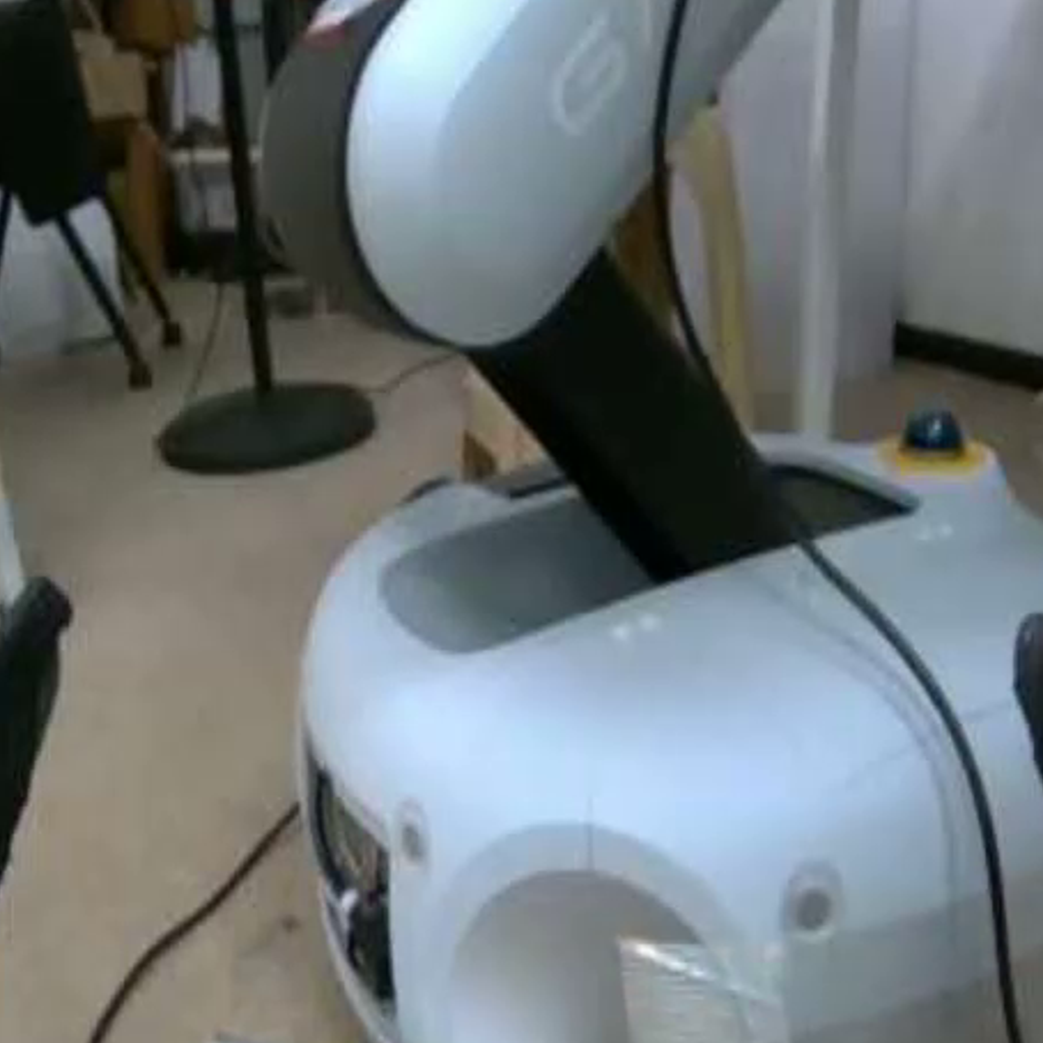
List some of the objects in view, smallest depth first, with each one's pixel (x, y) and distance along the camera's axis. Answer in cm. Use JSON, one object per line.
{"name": "cardboard box", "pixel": [495, 442], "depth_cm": 152.1}
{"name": "black round stand base", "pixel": [283, 423], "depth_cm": 195.8}
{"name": "cardboard box", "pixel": [138, 187], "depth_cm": 322.5}
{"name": "cardboard box", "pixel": [113, 79], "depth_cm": 326.9}

